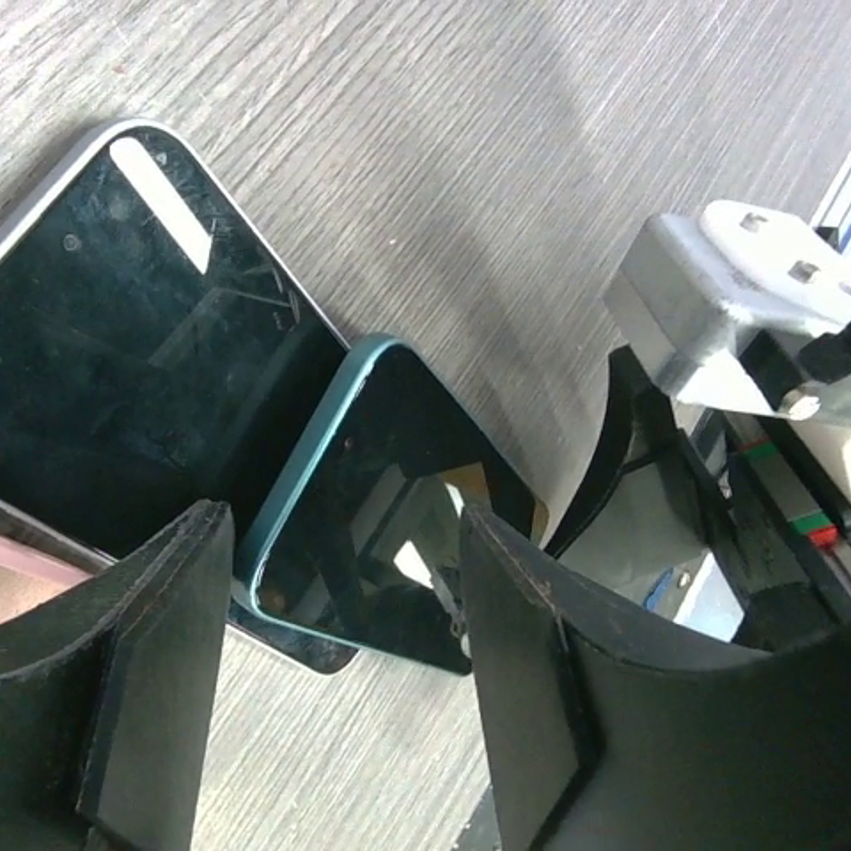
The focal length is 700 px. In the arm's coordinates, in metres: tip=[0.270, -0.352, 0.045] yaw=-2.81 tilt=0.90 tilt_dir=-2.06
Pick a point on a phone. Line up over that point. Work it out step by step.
Phone: pixel (348, 557)
Going straight down, the gripper lands at: (303, 495)
Gap right in the picture: about 0.015 m
Gap up in the picture: about -0.022 m
Picture right, in the arm's axes = (cos(yaw), sin(yaw)) = (cos(-2.81), sin(-2.81)) = (-0.946, -0.326)
Picture up, in the arm's axes = (-sin(yaw), cos(yaw)) = (0.326, -0.946)
Move = gap right * picture right + gap up * picture up = 0.015 * (-0.946, -0.326) + (-0.022) * (0.326, -0.946) = (-0.021, 0.016) m
Target = tip + move = (0.270, -0.352) + (-0.021, 0.016) = (0.249, -0.336) m
Distance to move = sqrt((-0.021)^2 + 0.016^2) = 0.026 m
Already lined up (within 0.02 m)? 0.026 >= 0.02, so no
